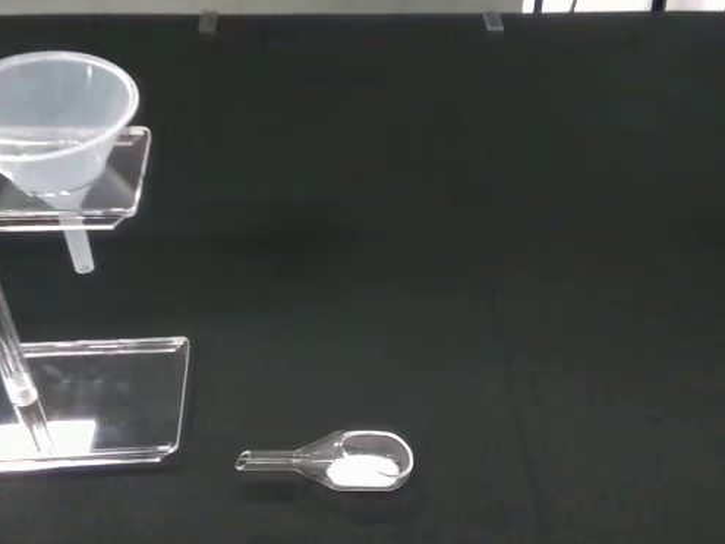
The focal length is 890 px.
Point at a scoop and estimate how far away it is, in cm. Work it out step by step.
Location: (334, 462)
Endpoints: (238, 460), (413, 460)
Size in pixels = 413 - 238 = 175 px
Actual size ~ 10.7 cm
Depth = focal length * actual size / size in pixels = 890 * 10.7 / 175 = 54.4 cm
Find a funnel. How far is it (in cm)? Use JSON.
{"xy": [43, 116], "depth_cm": 46.7}
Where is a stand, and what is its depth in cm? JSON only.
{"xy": [51, 396], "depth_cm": 57.9}
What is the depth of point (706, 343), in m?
0.640
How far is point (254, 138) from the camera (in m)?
0.802
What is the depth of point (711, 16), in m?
1.011
